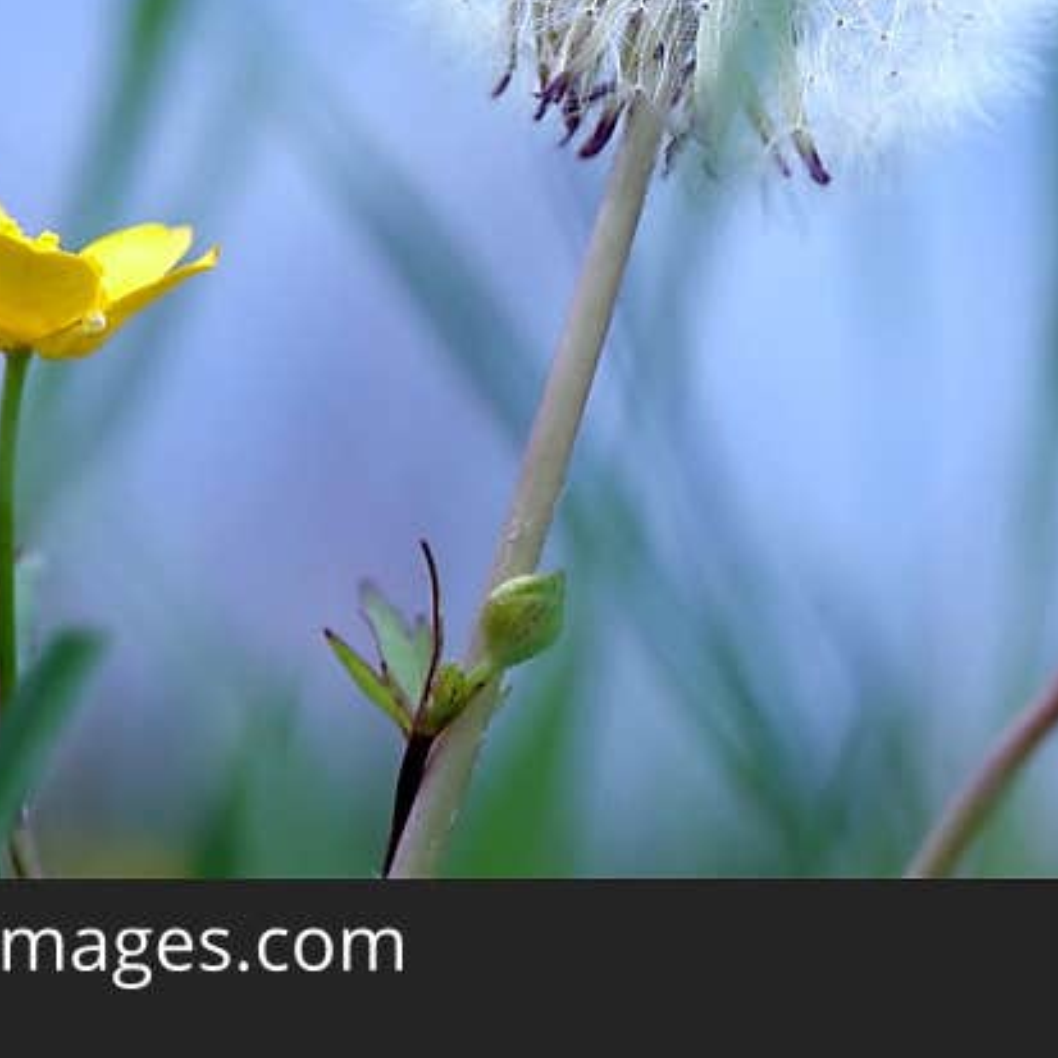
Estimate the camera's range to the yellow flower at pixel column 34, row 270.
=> About 0.226 m.
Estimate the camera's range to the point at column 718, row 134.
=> About 0.253 m.
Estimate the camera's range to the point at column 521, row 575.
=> About 0.231 m.
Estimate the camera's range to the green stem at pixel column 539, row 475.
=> About 0.231 m.
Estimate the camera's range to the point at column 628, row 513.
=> About 0.253 m.
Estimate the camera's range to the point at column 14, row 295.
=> About 0.227 m.
